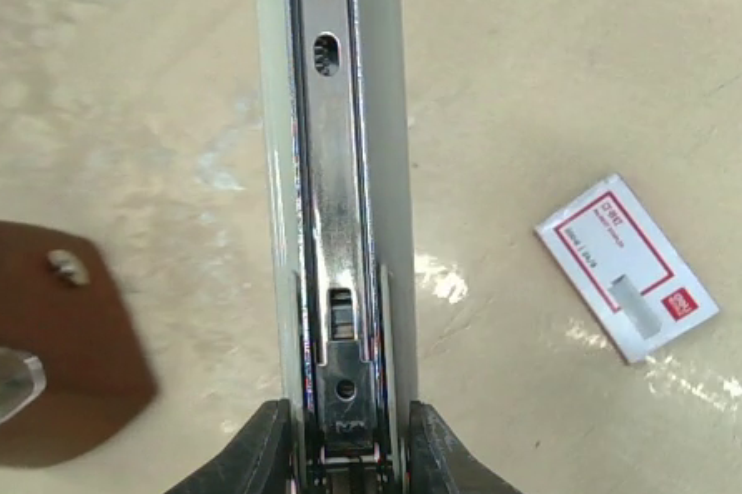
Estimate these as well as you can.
What does the red-and-white box at column 619, row 261 measure across?
3.8 cm

Okay, and how long is the red-and-white box at column 619, row 261?
6.7 cm

Depth to the red-and-white box at column 619, row 261, please.
26.0 cm

